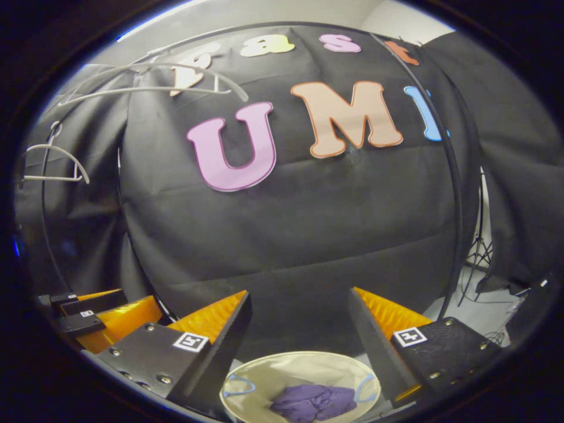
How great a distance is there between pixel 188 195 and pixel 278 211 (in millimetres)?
283

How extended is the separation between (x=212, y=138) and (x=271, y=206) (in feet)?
1.01

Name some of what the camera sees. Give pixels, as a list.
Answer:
- hamper (295,368)
- hanger (154,88)

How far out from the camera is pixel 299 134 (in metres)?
0.50

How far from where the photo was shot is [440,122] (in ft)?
0.65

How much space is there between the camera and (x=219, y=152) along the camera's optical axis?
0.53 m

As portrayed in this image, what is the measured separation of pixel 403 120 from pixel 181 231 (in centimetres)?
83.9

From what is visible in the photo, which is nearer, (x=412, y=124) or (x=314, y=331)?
(x=412, y=124)

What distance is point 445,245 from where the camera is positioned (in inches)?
19.16

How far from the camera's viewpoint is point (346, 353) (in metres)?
0.54

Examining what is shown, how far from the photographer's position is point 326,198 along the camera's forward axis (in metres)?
0.51

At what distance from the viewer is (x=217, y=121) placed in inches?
20.26

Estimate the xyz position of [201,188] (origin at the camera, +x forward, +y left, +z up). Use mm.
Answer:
(531, 247, 80)

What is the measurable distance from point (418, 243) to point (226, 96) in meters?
0.86

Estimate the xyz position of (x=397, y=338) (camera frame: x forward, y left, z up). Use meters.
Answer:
(0.056, -0.053, -0.068)

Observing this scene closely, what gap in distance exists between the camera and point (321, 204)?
20.26 inches
